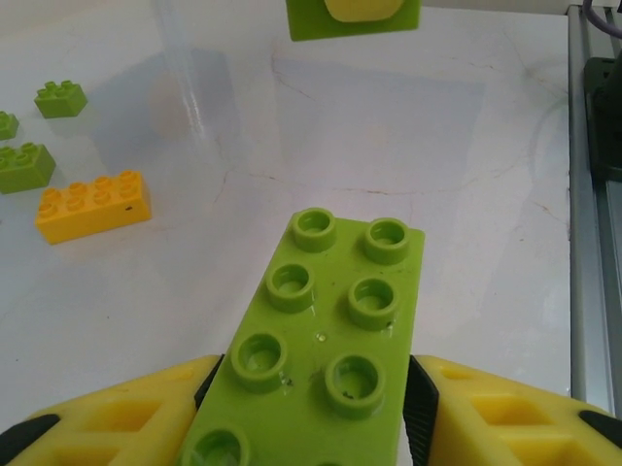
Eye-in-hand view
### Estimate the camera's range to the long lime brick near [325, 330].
About 2.6 inches.

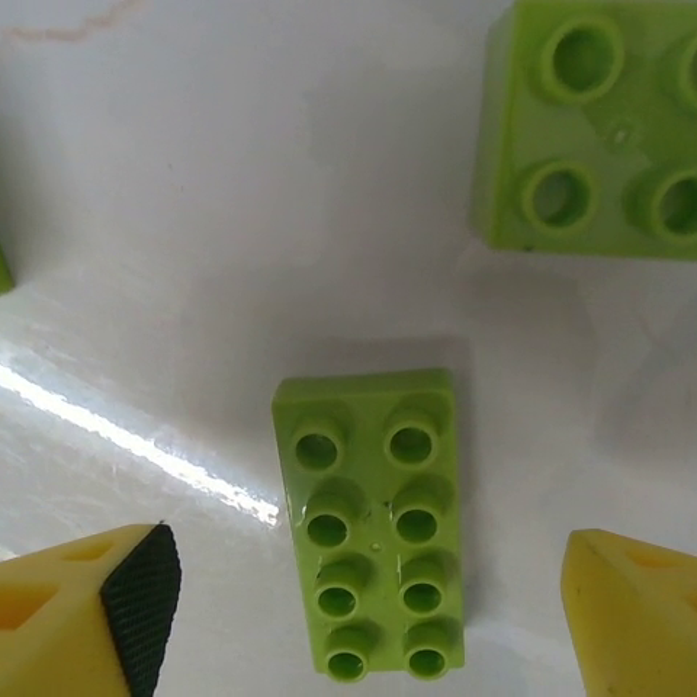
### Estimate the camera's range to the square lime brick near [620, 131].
About 2.9 inches.

